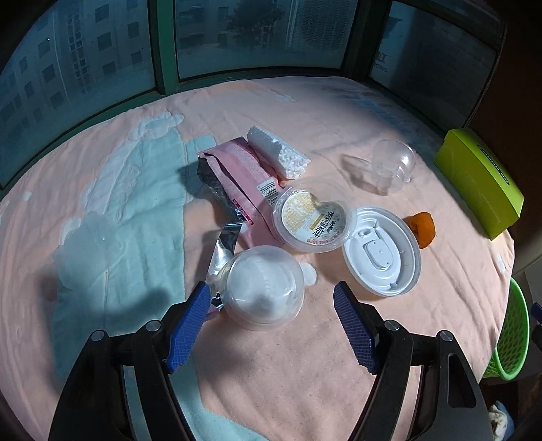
How far back from the lens is the point at (228, 104)? Answer in inches.
~12.8 inches
Quick one: depth of the point at (372, 78)? Answer in inches.
~21.9 inches
What is the depth separation between the point at (342, 304) and the point at (133, 207), the farther of the two? Answer in inches.
~3.7 inches
Report the depth value at the point at (355, 189). Answer in inches.
~9.3 inches
